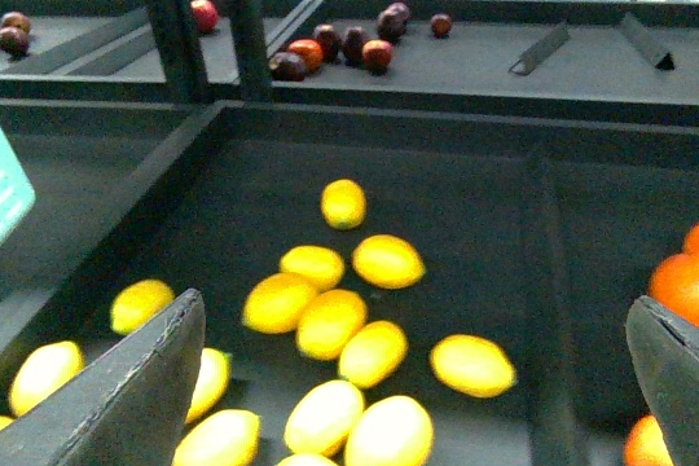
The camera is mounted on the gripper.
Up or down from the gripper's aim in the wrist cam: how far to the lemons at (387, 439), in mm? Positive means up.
-319
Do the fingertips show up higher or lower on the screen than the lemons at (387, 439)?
higher
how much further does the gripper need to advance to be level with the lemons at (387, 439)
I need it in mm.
193
